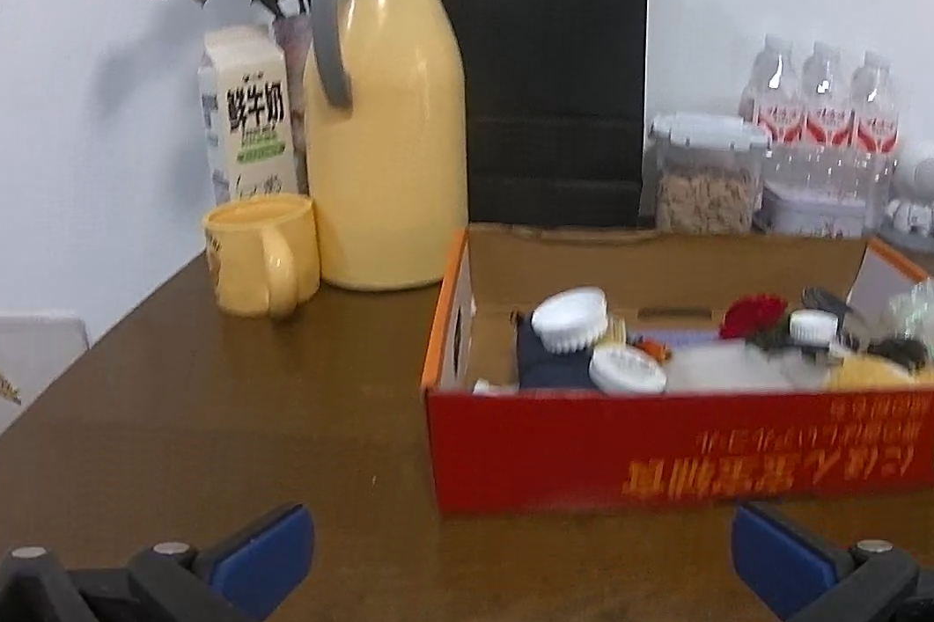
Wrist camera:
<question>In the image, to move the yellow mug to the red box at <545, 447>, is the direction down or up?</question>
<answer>down</answer>
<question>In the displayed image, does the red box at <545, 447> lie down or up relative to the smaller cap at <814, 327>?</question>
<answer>down</answer>
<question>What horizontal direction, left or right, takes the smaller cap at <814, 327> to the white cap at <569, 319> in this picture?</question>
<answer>left</answer>
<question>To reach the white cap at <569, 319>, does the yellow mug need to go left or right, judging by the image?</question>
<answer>right</answer>
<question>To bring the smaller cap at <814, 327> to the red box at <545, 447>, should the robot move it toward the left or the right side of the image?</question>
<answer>left</answer>
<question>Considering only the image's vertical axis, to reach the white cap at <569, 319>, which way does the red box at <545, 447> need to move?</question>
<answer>up</answer>
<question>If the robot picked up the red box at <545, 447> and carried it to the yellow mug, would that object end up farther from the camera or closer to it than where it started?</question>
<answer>farther</answer>
